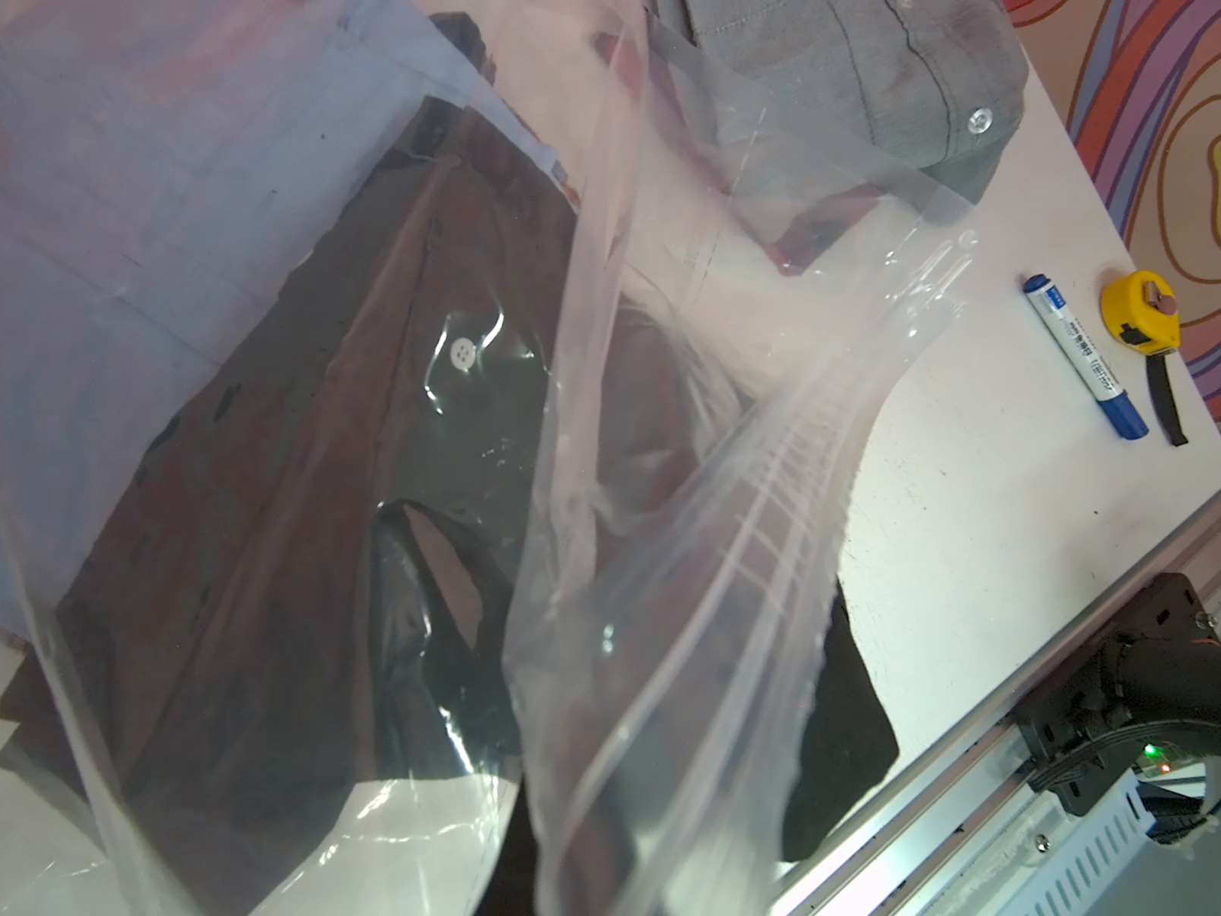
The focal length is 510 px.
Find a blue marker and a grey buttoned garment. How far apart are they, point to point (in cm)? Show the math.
Blue marker: pixel (1041, 291), depth ≈ 40.3 cm
Grey buttoned garment: pixel (913, 71), depth ≈ 29.1 cm
Offset in the image plane ≈ 19.7 cm
Depth offset = 40.3 − 29.1 = 11.2 cm
Total distance = √(offset in the image plane² + depth offset²) = √(19.7² + 11.2²) = 22.7 cm
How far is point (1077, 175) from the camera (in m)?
0.461
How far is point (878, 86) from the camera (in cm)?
29.2
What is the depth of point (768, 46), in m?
0.303
